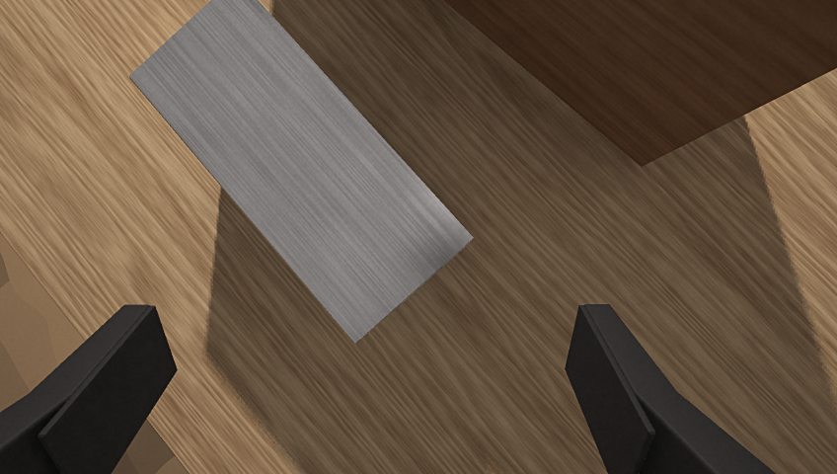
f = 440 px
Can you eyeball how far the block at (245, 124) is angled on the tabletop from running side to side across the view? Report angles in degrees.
48°
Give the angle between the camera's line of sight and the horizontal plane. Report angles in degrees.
84°
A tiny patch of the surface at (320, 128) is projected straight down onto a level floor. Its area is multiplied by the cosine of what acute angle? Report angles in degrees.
0°
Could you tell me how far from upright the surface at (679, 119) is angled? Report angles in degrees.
0°
